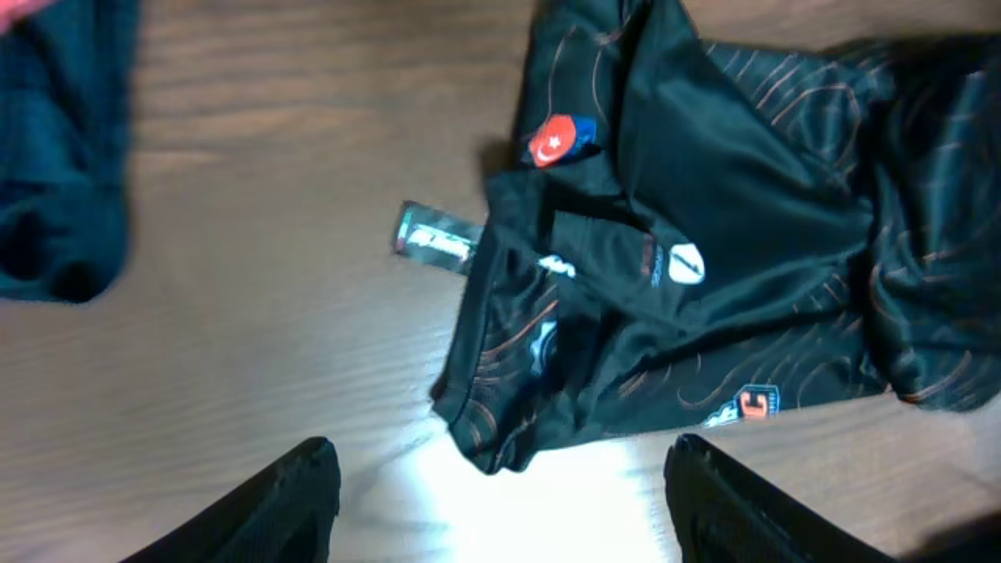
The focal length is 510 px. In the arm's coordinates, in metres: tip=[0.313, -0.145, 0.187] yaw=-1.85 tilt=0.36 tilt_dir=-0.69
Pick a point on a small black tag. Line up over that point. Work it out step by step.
Small black tag: pixel (435, 240)
Spot straight below the gripper: (451, 296)
Error right in the picture ≈ -0.009 m
Error up in the picture ≈ 0.032 m
Picture right, in the arm's axes = (cos(yaw), sin(yaw)) = (cos(-1.85), sin(-1.85)) = (-0.276, -0.961)
Picture up, in the arm's axes = (-sin(yaw), cos(yaw)) = (0.961, -0.276)
Move = error right × picture right + error up × picture up = -0.009 × (-0.276, -0.961) + 0.032 × (0.961, -0.276) = (0.033, 0.000) m
Target = tip + move = (0.313, -0.145) + (0.033, 0.000) = (0.346, -0.145) m
Length of the move = √(0.033² + 0.000²) = 0.033 m
Already lined up (within 0.02 m)? 0.033 ≥ 0.02, so no
